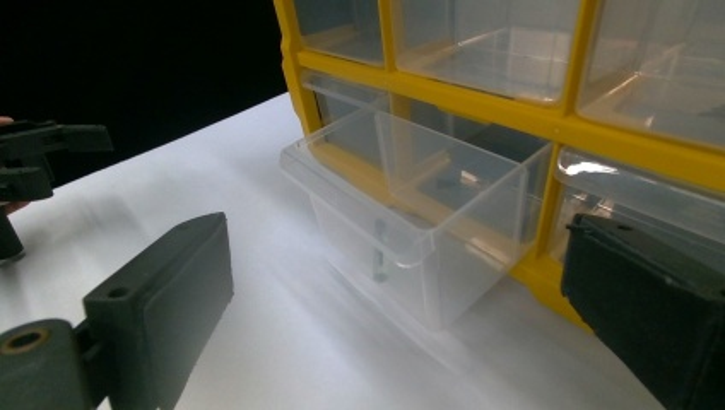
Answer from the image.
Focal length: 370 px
Operator: How much distance separates the camera from the surface at (x=693, y=269)?
Robot: 67 mm
Operator: How much distance separates the camera from the drawer at pixel (x=411, y=209)?
Robot: 291 mm
Operator: How much distance separates the camera from the surface at (x=269, y=298)?
Robot: 269 mm
